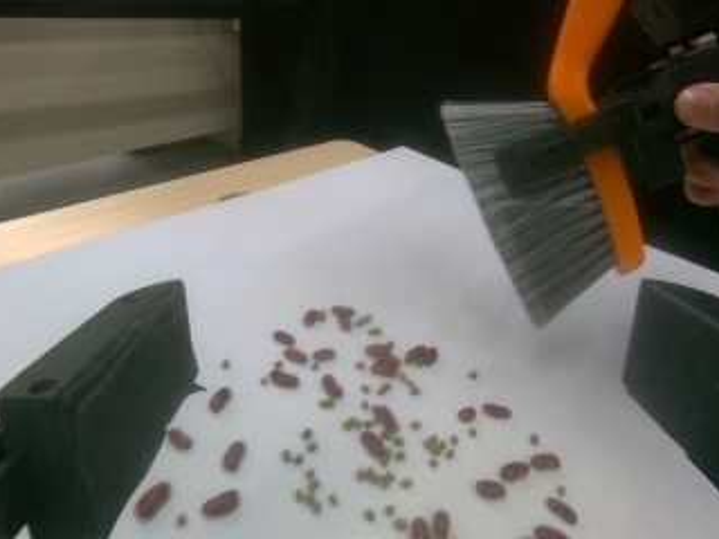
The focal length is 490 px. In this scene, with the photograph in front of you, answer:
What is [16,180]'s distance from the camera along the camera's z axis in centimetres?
148.2

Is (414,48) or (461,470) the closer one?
(461,470)

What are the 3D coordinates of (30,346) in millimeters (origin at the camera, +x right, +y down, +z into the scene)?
(-191, 45, 281)

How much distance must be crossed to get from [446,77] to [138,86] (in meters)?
0.932

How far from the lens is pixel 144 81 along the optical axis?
142.5cm

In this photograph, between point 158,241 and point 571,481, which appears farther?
point 158,241

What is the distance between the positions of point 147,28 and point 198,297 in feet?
4.357

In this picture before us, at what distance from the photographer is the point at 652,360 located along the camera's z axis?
0.086m

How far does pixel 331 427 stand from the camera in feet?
0.862

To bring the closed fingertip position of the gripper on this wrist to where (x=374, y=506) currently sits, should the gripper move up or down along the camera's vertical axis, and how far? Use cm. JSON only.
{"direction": "down", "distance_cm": 10.4}

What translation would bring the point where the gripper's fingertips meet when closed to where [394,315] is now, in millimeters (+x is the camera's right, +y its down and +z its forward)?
(15, 26, 237)

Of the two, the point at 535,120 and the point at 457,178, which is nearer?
the point at 535,120

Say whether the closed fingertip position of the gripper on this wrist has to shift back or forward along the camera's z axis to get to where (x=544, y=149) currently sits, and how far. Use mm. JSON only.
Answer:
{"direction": "forward", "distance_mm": 137}

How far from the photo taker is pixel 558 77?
10.25 inches

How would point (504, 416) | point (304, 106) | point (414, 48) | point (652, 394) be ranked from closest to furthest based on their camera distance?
point (652, 394) → point (504, 416) → point (414, 48) → point (304, 106)

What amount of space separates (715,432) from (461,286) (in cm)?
32.1

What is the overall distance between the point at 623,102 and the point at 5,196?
1647 millimetres

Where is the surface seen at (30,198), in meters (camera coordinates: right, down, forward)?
(-0.956, -0.205, 1.407)

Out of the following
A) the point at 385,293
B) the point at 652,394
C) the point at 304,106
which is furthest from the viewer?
the point at 304,106

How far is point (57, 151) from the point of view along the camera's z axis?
134.2 cm

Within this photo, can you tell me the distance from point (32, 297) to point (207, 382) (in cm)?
14.0

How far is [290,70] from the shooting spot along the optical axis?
141.3cm

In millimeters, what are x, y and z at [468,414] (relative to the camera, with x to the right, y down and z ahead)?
(63, 83, 280)

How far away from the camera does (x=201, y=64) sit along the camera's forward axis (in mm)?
1520

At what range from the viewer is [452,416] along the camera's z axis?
280 millimetres

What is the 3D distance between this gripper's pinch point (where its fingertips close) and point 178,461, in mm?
178

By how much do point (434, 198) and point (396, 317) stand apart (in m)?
0.217
